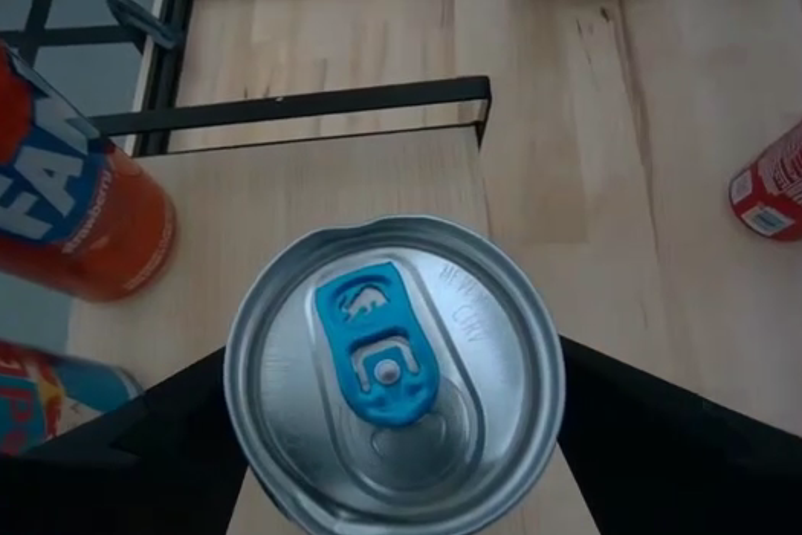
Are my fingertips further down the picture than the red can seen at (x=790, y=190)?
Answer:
Yes.
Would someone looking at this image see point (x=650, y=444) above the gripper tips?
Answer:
No.
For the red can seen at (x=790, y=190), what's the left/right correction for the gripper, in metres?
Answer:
It's 0.252 metres to the right.
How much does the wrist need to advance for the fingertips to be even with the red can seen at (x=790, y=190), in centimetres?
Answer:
20.5 centimetres ahead.
